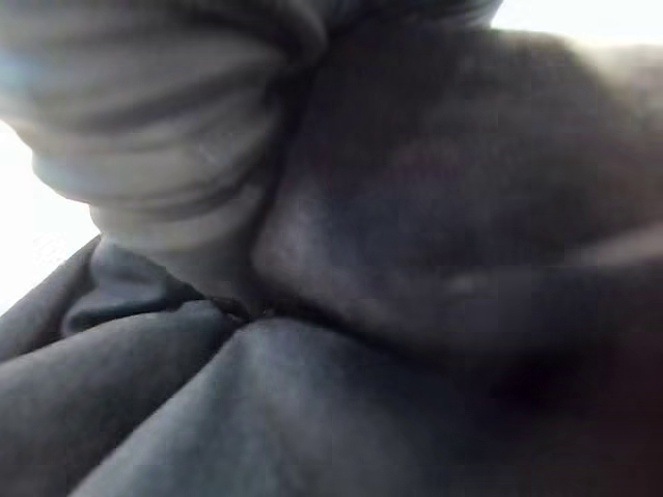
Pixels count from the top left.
[request] what's the real distance the spot at (451, 232) to the spot at (102, 157)
Report lengths in centimeters. Number only.
[reply] 8.9
[request] What's the depth to the spot at (659, 238), in centimeters? Number only.
[reply] 7.6
[request] Depth estimate for the spot at (571, 222), please. Report lengths in centimeters. Number only.
[reply] 7.5
[request] Please tell me the depth of the spot at (406, 316) as seen from the camera. Report lengths in centimeters. Number only.
[reply] 7.6
[request] The spot at (105, 191) is how far from the camera, in centimeters? Number only.
[reply] 8.6
